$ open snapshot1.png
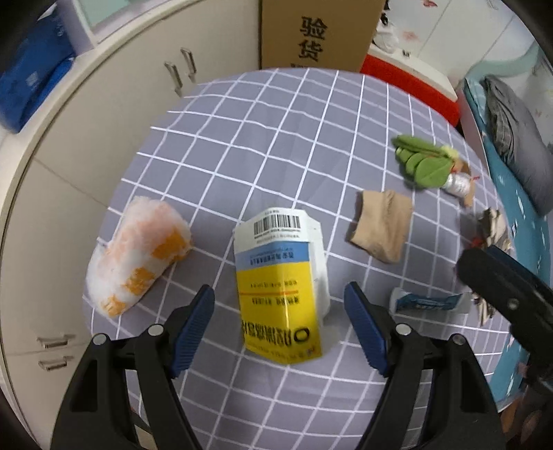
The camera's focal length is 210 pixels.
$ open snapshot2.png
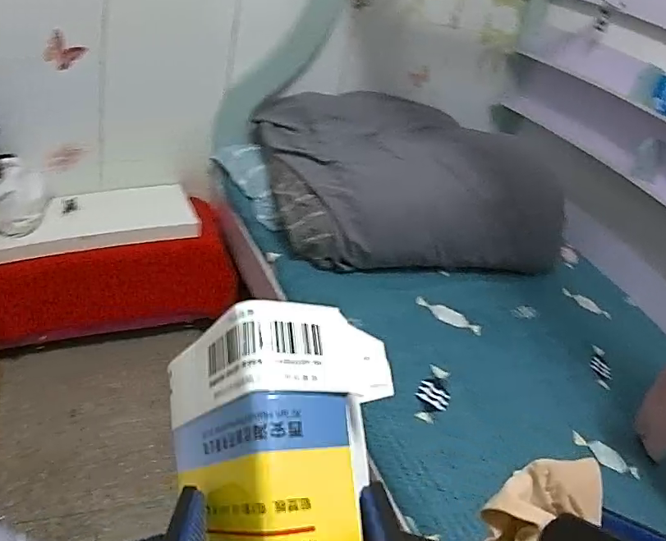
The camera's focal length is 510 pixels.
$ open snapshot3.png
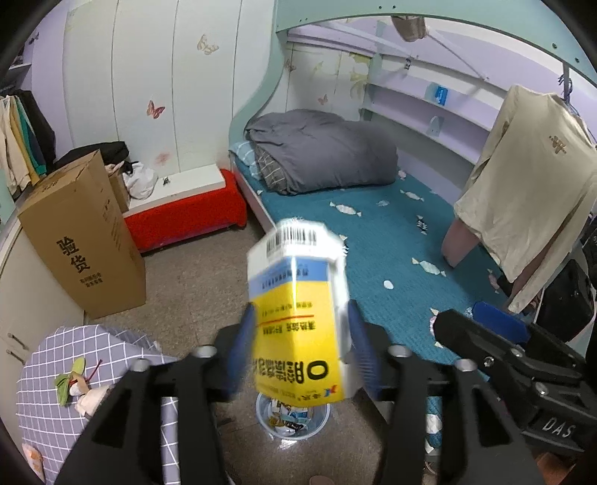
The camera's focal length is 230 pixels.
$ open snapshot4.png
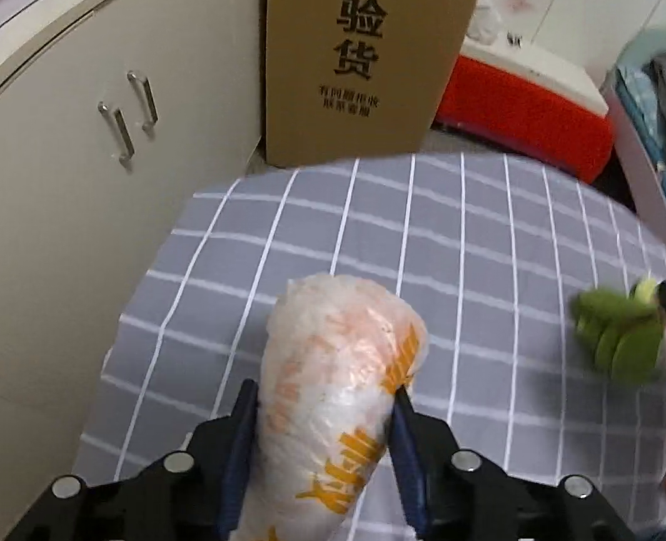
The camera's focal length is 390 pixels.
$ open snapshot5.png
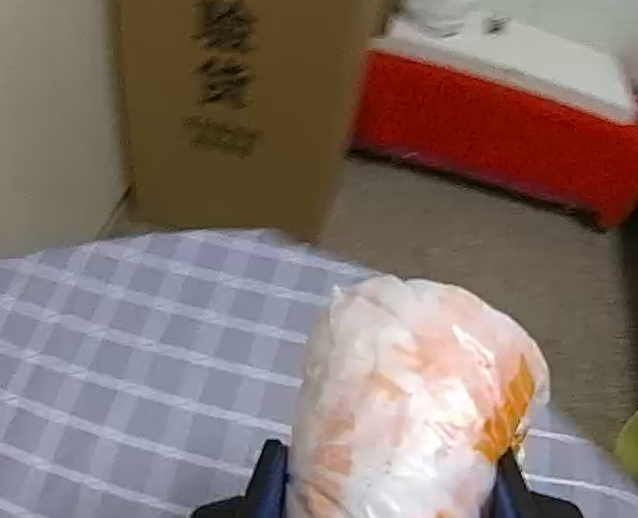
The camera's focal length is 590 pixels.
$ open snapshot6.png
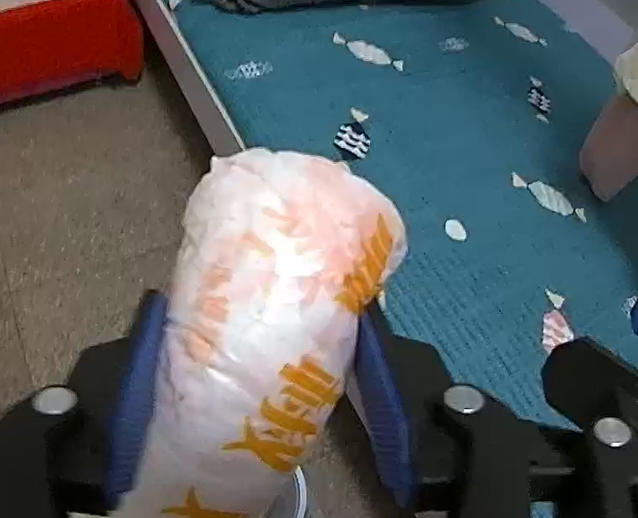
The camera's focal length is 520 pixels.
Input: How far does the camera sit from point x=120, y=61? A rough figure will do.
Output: 1338 mm
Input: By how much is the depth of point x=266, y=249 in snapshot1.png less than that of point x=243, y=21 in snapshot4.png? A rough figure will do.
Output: 549 mm
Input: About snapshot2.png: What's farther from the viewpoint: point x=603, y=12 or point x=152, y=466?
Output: point x=603, y=12
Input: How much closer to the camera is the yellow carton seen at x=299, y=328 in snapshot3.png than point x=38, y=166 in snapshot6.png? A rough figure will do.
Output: 1127 mm
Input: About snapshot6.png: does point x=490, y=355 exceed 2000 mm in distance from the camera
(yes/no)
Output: no
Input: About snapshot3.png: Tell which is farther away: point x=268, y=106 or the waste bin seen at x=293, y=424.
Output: point x=268, y=106
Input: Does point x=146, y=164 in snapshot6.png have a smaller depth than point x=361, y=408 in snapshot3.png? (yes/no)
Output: no
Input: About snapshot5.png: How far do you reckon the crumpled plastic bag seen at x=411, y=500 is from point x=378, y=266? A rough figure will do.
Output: 1291 mm
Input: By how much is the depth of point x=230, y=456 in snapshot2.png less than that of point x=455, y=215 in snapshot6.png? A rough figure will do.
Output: 773 mm
